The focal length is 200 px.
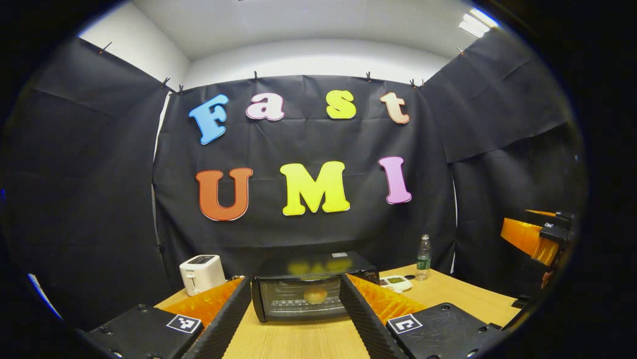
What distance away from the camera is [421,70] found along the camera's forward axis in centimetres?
136.7

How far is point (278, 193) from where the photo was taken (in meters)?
0.926

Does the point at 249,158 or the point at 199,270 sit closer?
the point at 199,270

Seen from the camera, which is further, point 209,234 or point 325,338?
point 209,234

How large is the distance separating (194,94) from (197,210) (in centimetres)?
92.7

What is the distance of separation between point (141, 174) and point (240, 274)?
793 millimetres

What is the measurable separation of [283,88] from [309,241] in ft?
3.408

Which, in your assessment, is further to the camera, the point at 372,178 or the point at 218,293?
the point at 372,178

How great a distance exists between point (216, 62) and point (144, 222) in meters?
1.646

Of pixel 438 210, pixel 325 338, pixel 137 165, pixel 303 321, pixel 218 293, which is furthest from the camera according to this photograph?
pixel 438 210

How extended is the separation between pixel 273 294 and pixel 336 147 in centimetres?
85.0

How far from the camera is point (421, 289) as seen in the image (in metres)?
0.510

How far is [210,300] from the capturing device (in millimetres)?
85

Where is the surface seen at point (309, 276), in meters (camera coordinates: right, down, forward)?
(-0.016, 0.261, 0.406)

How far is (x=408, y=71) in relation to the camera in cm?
132.2

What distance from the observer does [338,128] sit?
1060mm

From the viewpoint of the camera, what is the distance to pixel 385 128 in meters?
1.084

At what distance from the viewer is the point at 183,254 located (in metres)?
0.763

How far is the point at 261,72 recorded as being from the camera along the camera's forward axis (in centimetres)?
120.9

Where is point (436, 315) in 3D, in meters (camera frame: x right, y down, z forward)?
(0.061, 0.071, 0.057)

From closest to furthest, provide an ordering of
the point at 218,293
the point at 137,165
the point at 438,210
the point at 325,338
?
the point at 218,293 → the point at 325,338 → the point at 137,165 → the point at 438,210

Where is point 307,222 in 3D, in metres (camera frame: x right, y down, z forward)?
(-0.052, 0.231, 0.902)

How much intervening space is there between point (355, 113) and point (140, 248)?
1.467 metres
